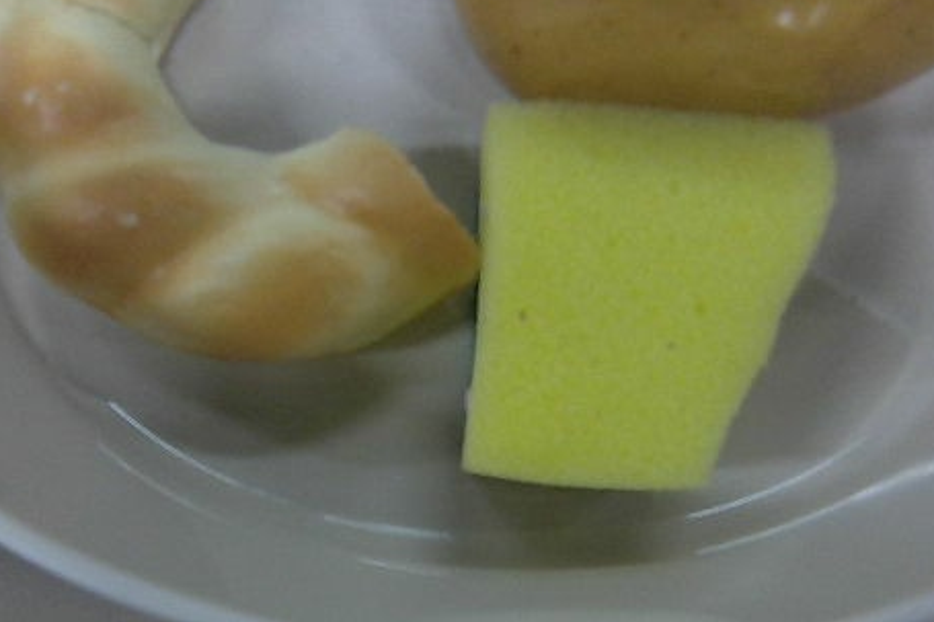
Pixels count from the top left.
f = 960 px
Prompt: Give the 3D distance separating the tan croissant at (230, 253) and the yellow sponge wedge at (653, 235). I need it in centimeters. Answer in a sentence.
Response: Measured in 3D, the distance from the tan croissant at (230, 253) to the yellow sponge wedge at (653, 235) is 6.4 cm.

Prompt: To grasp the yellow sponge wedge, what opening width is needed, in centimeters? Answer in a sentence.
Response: The yellow sponge wedge has a width of 4.7 cm.

